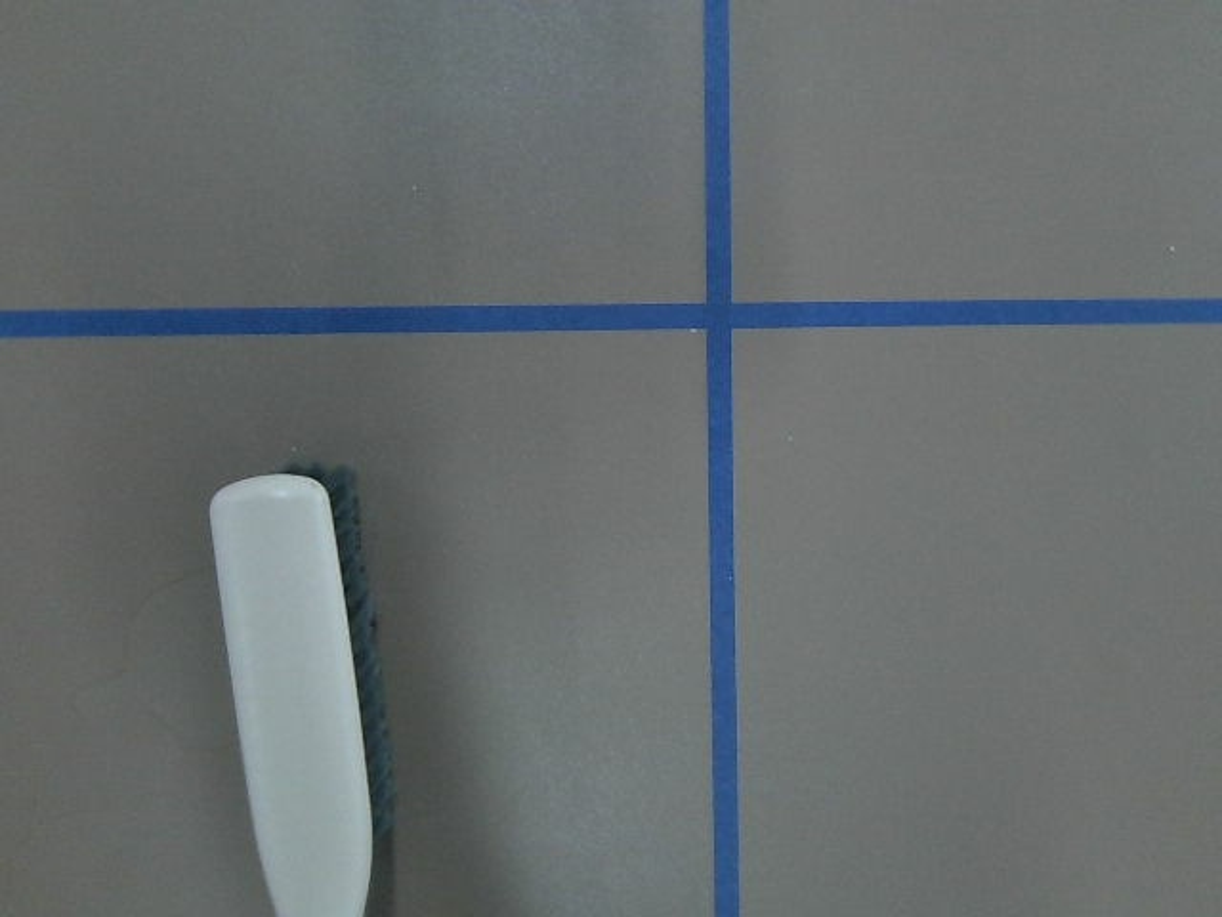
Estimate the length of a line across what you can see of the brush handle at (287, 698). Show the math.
Real size ≈ 4.0 cm
Opposite edges: (235, 706), (356, 689)
Size in the image = √((356 − 235)² + (706 − 689)²) = 122 px
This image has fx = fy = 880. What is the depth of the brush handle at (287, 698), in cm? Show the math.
Distance from the camera = focal length × real size / size in the image = 880 × 4.0 / 122 = 28.9 cm
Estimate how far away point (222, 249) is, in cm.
33.2
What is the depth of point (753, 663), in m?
0.351
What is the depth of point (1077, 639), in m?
0.361
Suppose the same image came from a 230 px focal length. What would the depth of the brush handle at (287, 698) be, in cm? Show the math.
Distance from the camera = focal length × real size / size in the image = 230 × 4.0 / 122 = 7.5 cm
